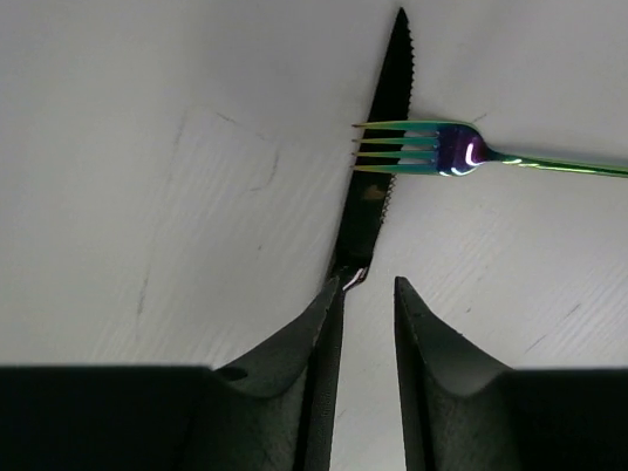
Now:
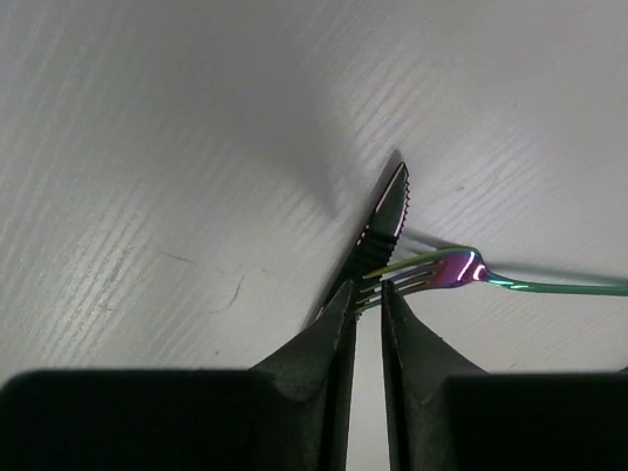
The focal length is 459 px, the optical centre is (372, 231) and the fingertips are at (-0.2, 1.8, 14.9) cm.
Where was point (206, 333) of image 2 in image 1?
[250, 218]
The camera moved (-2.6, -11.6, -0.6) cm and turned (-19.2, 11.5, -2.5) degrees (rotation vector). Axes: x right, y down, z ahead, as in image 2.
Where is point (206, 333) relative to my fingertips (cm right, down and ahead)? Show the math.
Match in image 1: (250, 218)
Lens distortion: small
Without the rotation = (250, 218) rotated by (19.2, -11.5, 2.5) degrees = (134, 39)
Disparity in y = 39 - 333 = -294 px
Pixels from centre = 39 - 231 = -192 px
Depth = (focal length * move down - pixels from centre * move ahead) / disparity = (459 * (-11.6) - (-192) * (-0.6)) / (-294) = (-5324.4 - 115.2) / (-294) = -5439.6 / (-294) = 18.5 cm
Right of the camera = (x - centre x) * depth / focal length = (206 - 372) * 18.5 / 459 = -6.7 cm
Down from the camera = (y - centre y) * depth / focal length = (333 - 231) * 18.5 / 459 = 4.1 cm
From the fingertips = (right, down, depth) - fingertips = (-6.7, 4.1, 18.5) - (-0.2, 1.8, 14.9) = (-6.5, 2.3, 3.6) cm
Between the fingers? no
